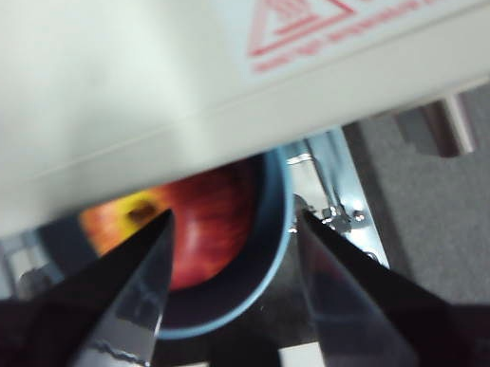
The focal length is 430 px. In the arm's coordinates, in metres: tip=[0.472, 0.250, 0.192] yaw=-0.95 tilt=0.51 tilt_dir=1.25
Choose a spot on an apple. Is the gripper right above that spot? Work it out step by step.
Apple: at (203, 225)
Going straight down, the gripper lands at: (270, 205)
Gap right in the picture ≈ -0.022 m
Gap up in the picture ≈ -0.006 m
Picture right, in the arm's axes = (cos(yaw), sin(yaw)) = (cos(-0.95), sin(-0.95)) = (0.582, -0.813)
Picture up, in the arm's axes = (-sin(yaw), cos(yaw)) = (0.813, 0.582)
Move = gap right * picture right + gap up * picture up = -0.022 * (0.582, -0.813) + (-0.006) * (0.813, 0.582) = (-0.018, 0.014) m
Goal = tip + move = (0.472, 0.250) + (-0.018, 0.014) = (0.454, 0.264) m
Length of the move = sqrt((-0.018)^2 + 0.014^2) = 0.023 m
Lined up (within 0.02 m)? 0.023 >= 0.02, so no
